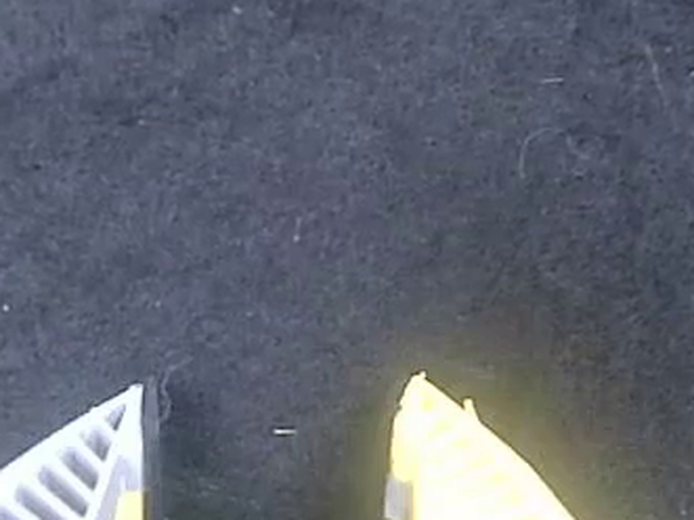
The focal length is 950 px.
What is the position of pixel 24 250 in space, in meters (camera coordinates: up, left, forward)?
(0.001, 0.040, 0.115)

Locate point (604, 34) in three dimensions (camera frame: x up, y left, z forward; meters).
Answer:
(0.029, -0.034, 0.130)

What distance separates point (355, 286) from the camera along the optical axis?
0.413ft

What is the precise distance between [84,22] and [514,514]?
75 mm

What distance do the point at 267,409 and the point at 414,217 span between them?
3.2 cm

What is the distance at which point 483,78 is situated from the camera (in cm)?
12.7

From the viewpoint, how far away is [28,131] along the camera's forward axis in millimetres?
113

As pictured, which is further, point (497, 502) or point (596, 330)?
point (596, 330)

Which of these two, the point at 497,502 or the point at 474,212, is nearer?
the point at 497,502

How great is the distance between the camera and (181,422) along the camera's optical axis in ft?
0.40

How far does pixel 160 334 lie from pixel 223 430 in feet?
0.05

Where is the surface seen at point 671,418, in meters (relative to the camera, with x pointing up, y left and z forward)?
(-0.022, -0.046, 0.140)

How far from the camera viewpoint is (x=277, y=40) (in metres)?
0.12

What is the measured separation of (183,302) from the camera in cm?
12.0

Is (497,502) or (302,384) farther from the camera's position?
(302,384)

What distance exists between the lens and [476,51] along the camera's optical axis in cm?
12.6

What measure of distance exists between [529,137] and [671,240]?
25mm

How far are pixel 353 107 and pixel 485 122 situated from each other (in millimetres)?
18

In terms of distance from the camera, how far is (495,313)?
0.13 meters

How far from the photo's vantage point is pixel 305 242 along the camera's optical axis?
0.12 metres

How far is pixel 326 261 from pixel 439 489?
3.5 centimetres
